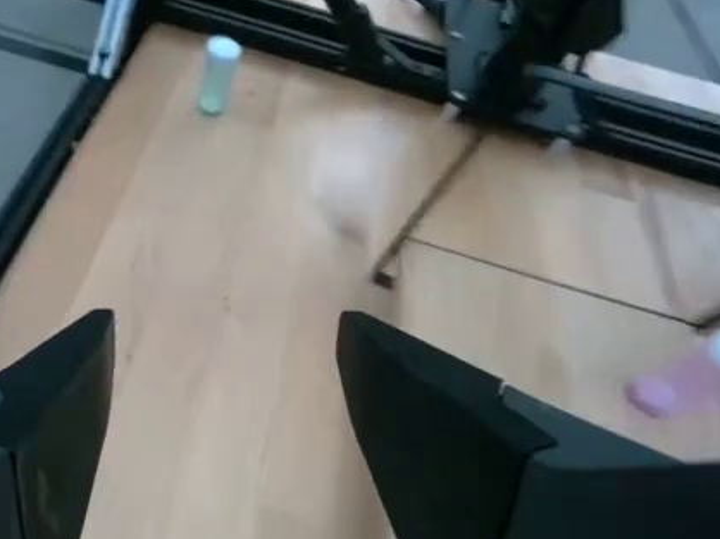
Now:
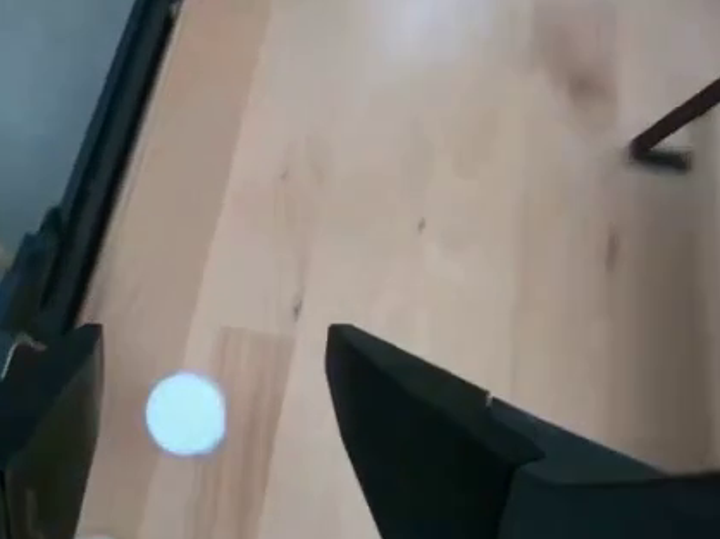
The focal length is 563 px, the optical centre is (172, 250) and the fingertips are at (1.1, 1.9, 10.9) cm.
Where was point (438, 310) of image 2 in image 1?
[229, 367]
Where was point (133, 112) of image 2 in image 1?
[33, 207]
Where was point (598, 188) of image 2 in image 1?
[349, 297]
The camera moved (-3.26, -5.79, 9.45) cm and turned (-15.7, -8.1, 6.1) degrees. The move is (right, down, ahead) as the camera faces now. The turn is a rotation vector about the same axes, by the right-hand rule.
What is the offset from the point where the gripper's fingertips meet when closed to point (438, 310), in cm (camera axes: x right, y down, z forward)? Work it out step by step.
Match in image 1: (229, 367)
Lens distortion: small
With the camera's turn undone = (229, 367) rotated by (15.7, 8.1, -6.1) degrees = (314, 201)
Disparity in x = 314 - 438 = -124 px
Pixels from centre = 314 - 172 = 142 px
Depth = (focal length · move right - pixels from centre · move ahead) / disparity = (563 · (-3.26) - 142 · 9.45) / (-124) = (-1835.38 - 1341.9) / (-124) = -3177.28 / (-124) = 25.6 cm
Right of the camera = (x - centre x) · depth / focal length = (438 - 172) · 25.6 / 563 = 12.1 cm
Down from the camera = (y - centre y) · depth / focal length = (310 - 250) · 25.6 / 563 = 2.7 cm
From the fingertips = (right, down, depth) - fingertips = (12.1, 2.7, 25.6) - (1.1, 1.9, 10.9) = (11.0, 0.8, 14.7) cm
Between the fingers? no
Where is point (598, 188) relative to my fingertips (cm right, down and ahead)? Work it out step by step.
Match in image 1: (349, 297)
Lens distortion: small
With the camera's turn undone = (349, 297) rotated by (15.7, 8.1, -6.1) degrees = (442, 114)
Disparity in x = 442 - 598 = -156 px
Pixels from centre = 442 - 172 = 270 px
Depth = (focal length · move right - pixels from centre · move ahead) / disparity = (563 · (-3.26) - 270 · 9.45) / (-156) = (-1835.38 - 2551.5) / (-156) = -4386.88 / (-156) = 28.1 cm
Right of the camera ≈ 21.5 cm
Down from the camera ≈ -3.1 cm
From the fingertips = (right, down, depth) - fingertips = (21.5, -3.1, 28.1) - (1.1, 1.9, 10.9) = (20.4, -5.0, 17.2) cm
Between the fingers? no
